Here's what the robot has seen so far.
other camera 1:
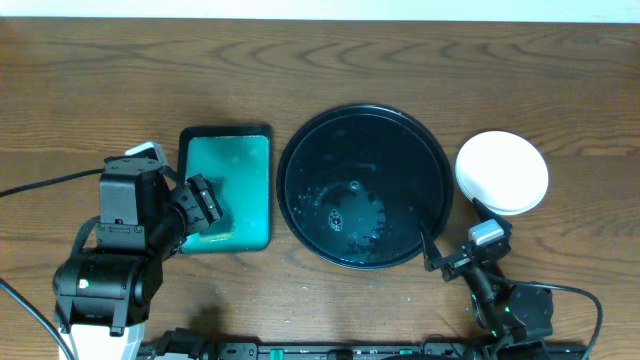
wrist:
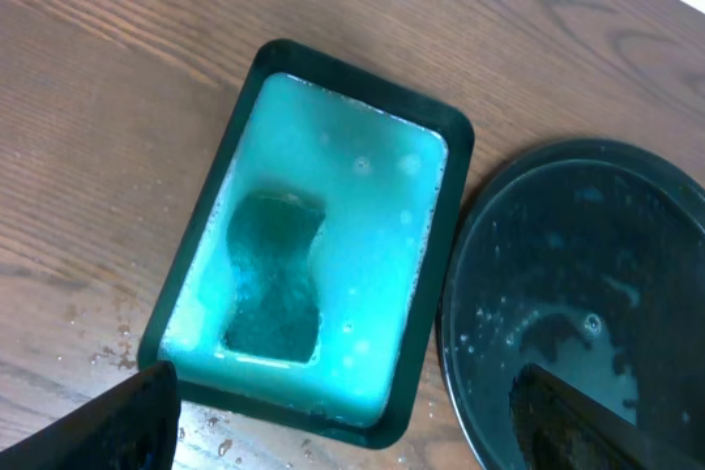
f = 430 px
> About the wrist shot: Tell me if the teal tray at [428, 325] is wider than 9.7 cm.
Yes
